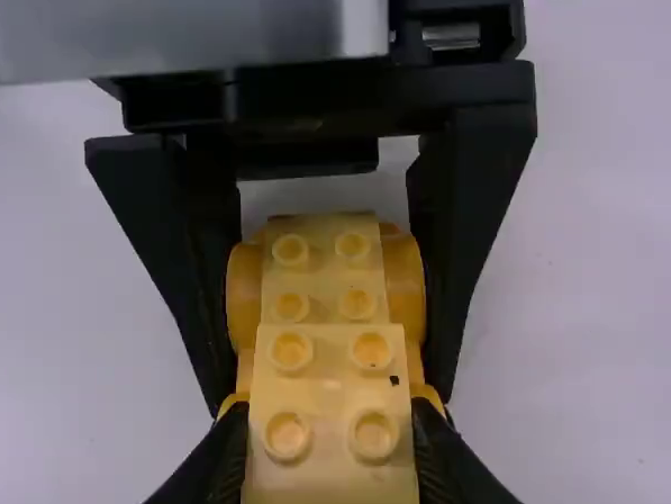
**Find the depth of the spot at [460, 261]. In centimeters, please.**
10.8 centimeters.

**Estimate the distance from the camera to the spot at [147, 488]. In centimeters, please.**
12.4 centimeters.

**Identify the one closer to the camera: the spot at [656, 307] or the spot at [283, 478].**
The spot at [283, 478].

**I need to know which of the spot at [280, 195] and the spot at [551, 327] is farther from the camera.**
The spot at [280, 195].

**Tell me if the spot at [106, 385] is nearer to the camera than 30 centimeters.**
Yes.

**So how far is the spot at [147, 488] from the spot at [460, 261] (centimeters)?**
10.9 centimeters.

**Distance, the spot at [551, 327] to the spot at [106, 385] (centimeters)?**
14.9 centimeters.

